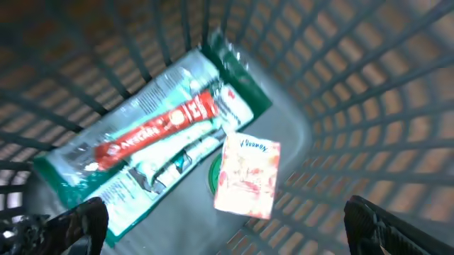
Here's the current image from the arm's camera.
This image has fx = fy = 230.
[INFO] TCP aim correction toward the basket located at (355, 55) (mm; positive means left and up): [-125, 38]
[INFO] jaw tips to the basket forward along the gripper's pointing direction (mm): 160
[INFO] required lateral move for the pink-and-white packet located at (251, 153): right
[INFO] the pink-and-white packet forward separation from the fingertips along the gripper's pointing direction (mm): 117
